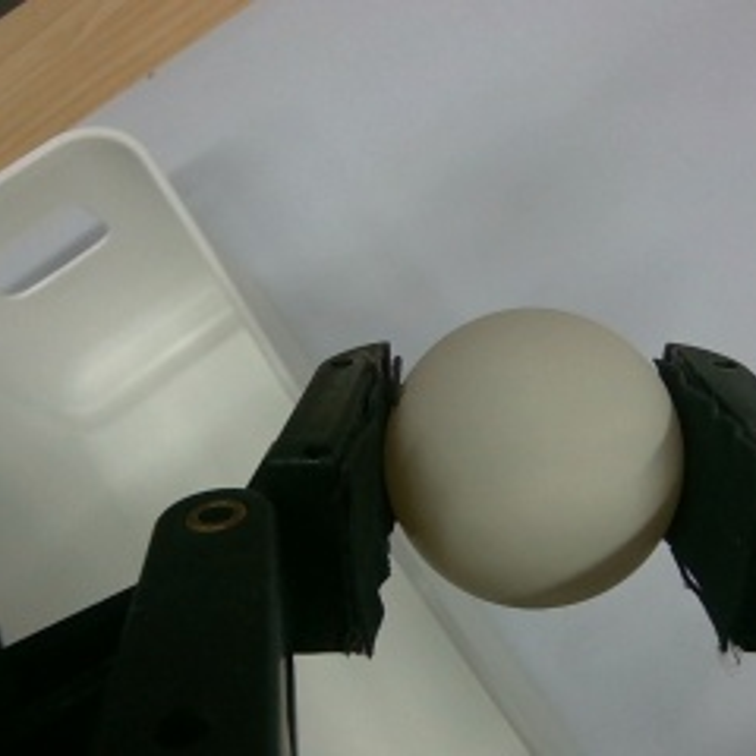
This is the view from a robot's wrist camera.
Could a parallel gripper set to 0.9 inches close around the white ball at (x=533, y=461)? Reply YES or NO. NO
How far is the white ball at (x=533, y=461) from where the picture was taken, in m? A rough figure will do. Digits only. 0.09
